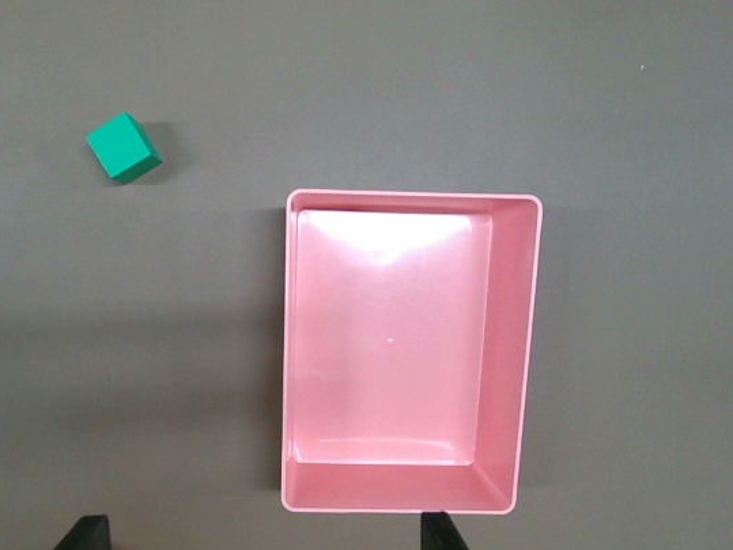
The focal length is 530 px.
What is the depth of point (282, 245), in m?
0.594
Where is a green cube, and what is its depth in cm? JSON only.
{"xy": [121, 143], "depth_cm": 52.8}
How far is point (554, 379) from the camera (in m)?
0.619
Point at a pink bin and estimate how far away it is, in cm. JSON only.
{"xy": [411, 285], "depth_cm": 60.0}
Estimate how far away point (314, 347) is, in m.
0.612
